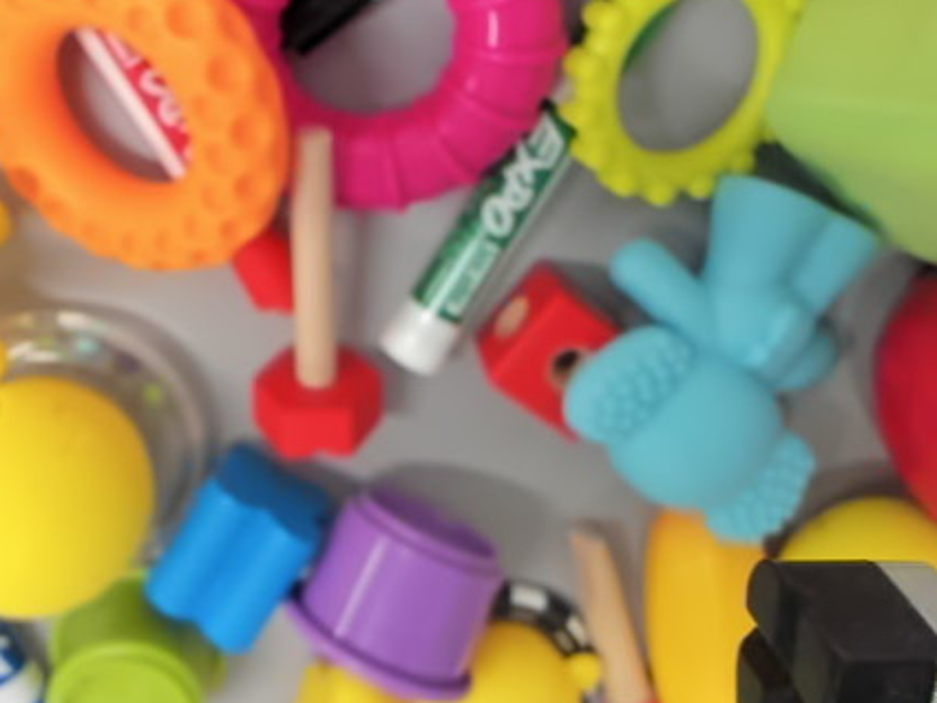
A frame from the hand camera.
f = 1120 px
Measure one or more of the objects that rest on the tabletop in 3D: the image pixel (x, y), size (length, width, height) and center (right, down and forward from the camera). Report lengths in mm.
blue plastic block: [250, 533]; [45, 36, 35]; [-66, 54, 320] mm

